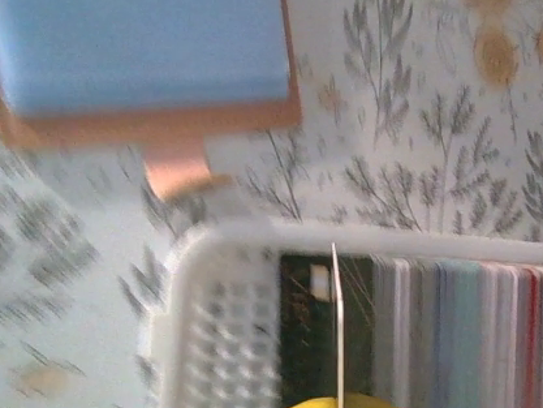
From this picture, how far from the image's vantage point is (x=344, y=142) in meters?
0.215

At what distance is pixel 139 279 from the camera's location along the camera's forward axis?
0.186m

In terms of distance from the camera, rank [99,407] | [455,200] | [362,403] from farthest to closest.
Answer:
[455,200], [99,407], [362,403]

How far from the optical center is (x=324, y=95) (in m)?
0.213

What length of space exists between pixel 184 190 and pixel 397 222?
3.73 inches

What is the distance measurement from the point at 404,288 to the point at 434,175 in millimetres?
91

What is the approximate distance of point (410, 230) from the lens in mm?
226

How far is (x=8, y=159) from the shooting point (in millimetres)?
173

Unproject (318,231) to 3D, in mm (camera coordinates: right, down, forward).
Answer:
(20, 11, 209)

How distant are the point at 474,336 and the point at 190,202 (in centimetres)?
11.2

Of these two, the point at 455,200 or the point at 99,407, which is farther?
the point at 455,200

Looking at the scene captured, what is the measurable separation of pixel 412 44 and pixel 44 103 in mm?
152

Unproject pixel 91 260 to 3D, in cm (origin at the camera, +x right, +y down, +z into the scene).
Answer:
(-6.1, 1.9, 18.1)

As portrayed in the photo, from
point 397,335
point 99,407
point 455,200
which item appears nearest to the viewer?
point 397,335

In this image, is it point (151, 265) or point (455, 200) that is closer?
point (151, 265)

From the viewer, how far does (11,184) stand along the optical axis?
0.569ft

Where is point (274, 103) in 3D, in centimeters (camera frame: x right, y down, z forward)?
(0.2, -3.9, 20.1)

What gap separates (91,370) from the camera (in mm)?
179

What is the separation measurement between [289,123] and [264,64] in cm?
2.5

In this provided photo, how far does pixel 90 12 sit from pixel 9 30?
24 mm

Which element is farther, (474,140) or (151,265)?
(474,140)

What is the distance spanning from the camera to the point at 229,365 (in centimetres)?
19.3

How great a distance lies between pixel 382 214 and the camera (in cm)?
22.1
